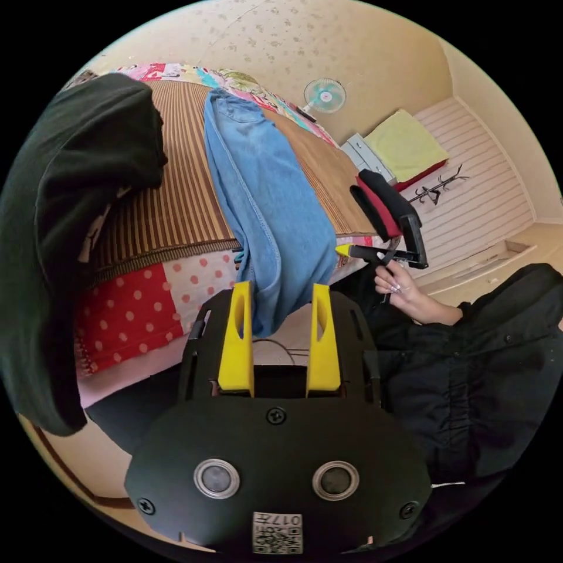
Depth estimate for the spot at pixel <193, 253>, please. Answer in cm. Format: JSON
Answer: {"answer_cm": 18.4}
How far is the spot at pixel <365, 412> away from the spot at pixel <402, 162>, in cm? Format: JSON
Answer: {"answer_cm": 287.5}
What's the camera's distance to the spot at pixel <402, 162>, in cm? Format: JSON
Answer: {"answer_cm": 155.4}
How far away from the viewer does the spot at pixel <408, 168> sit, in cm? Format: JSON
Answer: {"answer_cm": 154.4}
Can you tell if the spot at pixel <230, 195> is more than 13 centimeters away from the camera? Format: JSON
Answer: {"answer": true}
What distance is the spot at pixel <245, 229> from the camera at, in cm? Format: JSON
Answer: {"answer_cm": 21.9}
